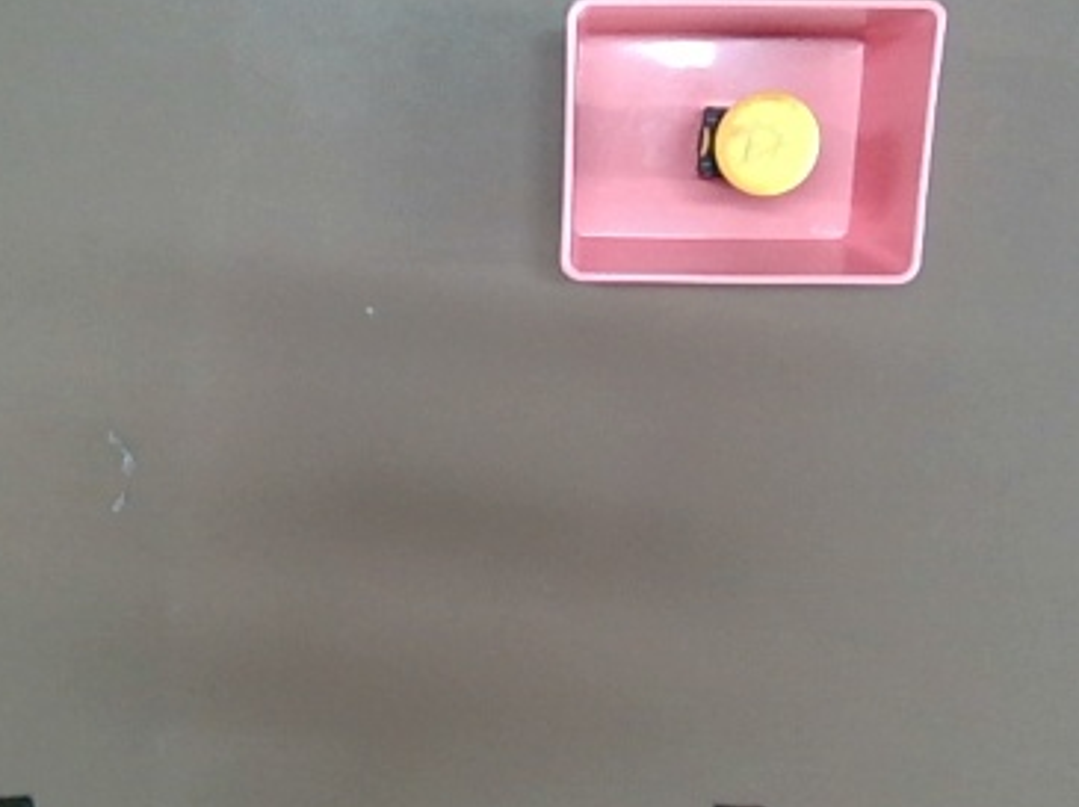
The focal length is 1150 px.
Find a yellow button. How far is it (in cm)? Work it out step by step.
Location: (770, 131)
Opposite edges: (768, 93), (768, 196)
Apparent size = 196 - 93 = 103 px
Physical size ≈ 3.9 cm
Distance = focal length · physical size / apparent size = 1150 · 3.9 / 103 = 43.5 cm
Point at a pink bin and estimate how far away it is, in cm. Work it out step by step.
Location: (660, 60)
Opposite edges: (564, 136), (928, 144)
Apparent size = √((928 - 564)² + (144 - 136)²) = 364 px
Physical size ≈ 15.3 cm
Distance = focal length · physical size / apparent size = 1150 · 15.3 / 364 = 48.3 cm
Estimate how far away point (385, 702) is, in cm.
59.4
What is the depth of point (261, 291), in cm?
53.8
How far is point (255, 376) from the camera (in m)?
0.549
